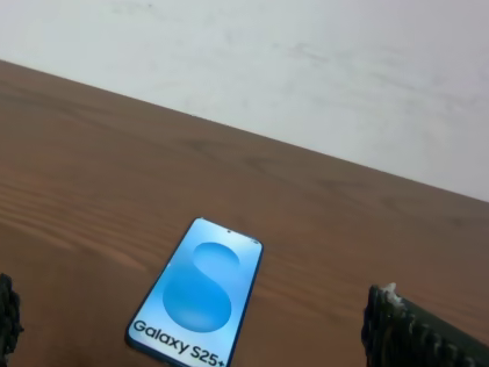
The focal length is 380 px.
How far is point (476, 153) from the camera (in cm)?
59.8
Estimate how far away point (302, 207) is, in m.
0.46
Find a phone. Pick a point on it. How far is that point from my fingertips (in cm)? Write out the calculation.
Where the fingertips would meet: pixel (191, 310), depth ≈ 9.5 cm
Phone: pixel (187, 319), depth ≈ 27.9 cm
Forward = object depth − fingertip depth = 27.9 − 9.5 = 18.4 cm
Right of the fingertips ≈ -0.4 cm
Down from the fingertips ≈ 7.2 cm
Total distance = √(forward² + right² + down²) = √(18.4² + (-0.4)² + 7.2²) = 19.8 cm
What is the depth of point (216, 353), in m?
0.26
